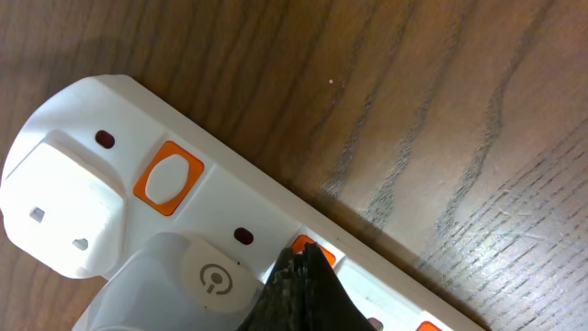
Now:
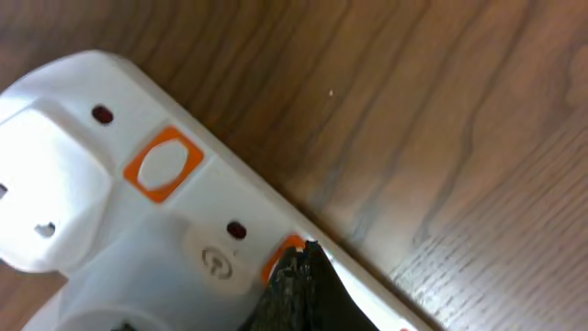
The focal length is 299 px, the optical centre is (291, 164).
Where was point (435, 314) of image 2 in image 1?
[467, 301]
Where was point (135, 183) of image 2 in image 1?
[145, 199]
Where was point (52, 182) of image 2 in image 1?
[75, 205]
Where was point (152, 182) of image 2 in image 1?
[160, 196]
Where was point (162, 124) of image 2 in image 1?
[161, 140]
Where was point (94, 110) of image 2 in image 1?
[97, 137]
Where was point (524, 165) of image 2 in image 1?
[572, 137]
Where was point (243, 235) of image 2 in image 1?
[251, 240]
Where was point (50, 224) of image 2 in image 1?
[84, 239]
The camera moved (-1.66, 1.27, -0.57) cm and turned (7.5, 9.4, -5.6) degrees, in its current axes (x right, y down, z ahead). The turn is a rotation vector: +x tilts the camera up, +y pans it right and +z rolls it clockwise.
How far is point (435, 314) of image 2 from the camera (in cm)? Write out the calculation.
Same point in image 1: (467, 301)
Lens distortion: small
With the camera's turn undone = (467, 301) rotated by (-7.5, -9.4, 5.6) degrees = (401, 353)
Disparity in y = 353 - 314 = 39 px
Pixels from centre = 353 - 164 = 189 px
Depth = (focal length · move down - pixels from centre · move ahead) / disparity = (299 · 1.27 - 189 · (-0.57)) / 39 = (379.73 - (-107.73)) / 39 = 487.46 / 39 = 12.5 cm
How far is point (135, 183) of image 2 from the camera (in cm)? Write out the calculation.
Same point in image 1: (145, 199)
Lens distortion: small
With the camera's turn undone = (145, 199) rotated by (-7.5, -9.4, 5.6) degrees = (69, 226)
Disparity in x = 69 - 135 = -66 px
Pixels from centre = 69 - 291 = -222 px
Depth = (focal length · move right - pixels from centre · move ahead) / disparity = (299 · (-1.66) - (-222) · (-0.57)) / (-66) = (-496.34 - 126.54) / (-66) = -622.88 / (-66) = 9.4 cm
